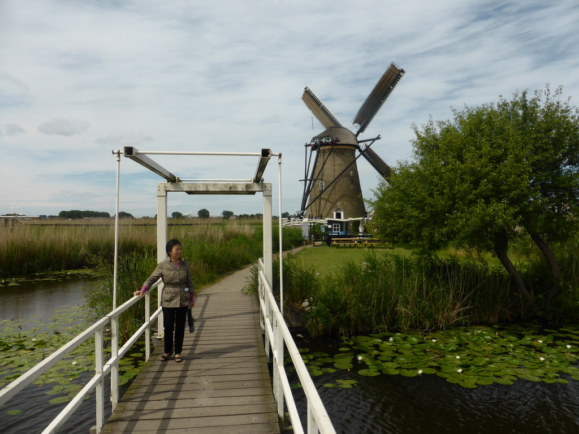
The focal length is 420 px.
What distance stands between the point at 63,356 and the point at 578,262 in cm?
1218

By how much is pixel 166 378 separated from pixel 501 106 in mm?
10792

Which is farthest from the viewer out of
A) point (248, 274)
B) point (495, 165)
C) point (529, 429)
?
point (248, 274)

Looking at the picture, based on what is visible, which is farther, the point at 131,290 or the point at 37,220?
the point at 37,220

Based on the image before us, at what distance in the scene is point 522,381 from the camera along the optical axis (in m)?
6.57

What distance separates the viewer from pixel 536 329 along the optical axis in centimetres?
934

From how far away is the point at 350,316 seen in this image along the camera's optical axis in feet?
28.7

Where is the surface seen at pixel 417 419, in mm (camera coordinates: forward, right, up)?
(5586, 1710, -2712)

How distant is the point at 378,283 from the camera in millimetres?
9211

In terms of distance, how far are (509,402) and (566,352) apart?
2620mm

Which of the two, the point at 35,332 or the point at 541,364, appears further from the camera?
the point at 35,332

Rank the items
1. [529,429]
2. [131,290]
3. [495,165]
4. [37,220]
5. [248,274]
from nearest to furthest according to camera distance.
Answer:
[529,429] < [131,290] < [495,165] < [248,274] < [37,220]

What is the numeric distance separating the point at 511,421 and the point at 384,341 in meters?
2.96

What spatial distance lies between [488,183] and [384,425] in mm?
6349

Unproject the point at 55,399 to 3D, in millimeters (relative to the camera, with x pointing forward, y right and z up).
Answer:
(5590, -3146, -2448)

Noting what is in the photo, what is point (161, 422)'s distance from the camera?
12.3 feet

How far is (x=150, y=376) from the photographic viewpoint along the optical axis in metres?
4.78

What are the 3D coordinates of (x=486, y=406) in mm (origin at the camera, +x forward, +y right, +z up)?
(5855, 2771, -2667)

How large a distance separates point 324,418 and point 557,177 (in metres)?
10.7

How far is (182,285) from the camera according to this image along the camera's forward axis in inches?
201

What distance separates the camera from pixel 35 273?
51.8 feet

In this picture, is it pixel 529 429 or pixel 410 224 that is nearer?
pixel 529 429

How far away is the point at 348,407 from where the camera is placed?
5.83 meters
